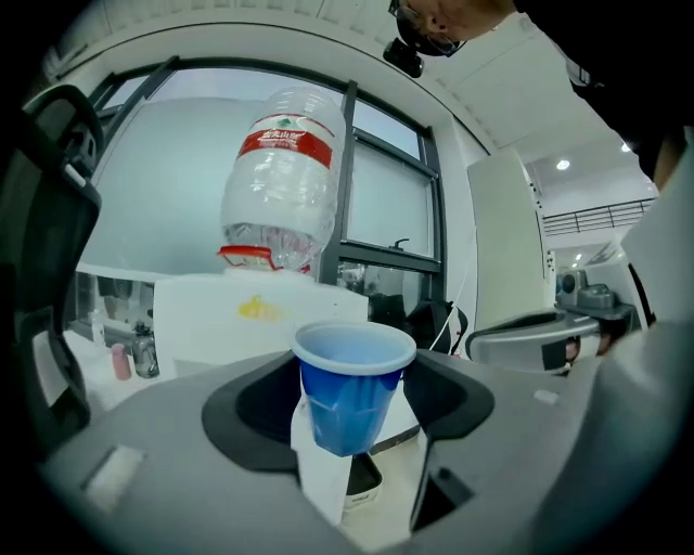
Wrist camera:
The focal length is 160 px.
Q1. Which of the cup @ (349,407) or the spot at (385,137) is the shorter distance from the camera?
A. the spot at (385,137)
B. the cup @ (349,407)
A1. B

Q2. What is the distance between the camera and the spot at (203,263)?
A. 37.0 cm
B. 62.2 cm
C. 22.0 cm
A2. B

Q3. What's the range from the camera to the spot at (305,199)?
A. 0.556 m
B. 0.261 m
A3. B

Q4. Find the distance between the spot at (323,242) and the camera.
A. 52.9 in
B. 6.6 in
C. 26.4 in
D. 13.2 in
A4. D

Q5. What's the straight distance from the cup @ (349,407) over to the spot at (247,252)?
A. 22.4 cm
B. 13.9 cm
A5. A

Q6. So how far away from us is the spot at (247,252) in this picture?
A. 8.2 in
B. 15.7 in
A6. A

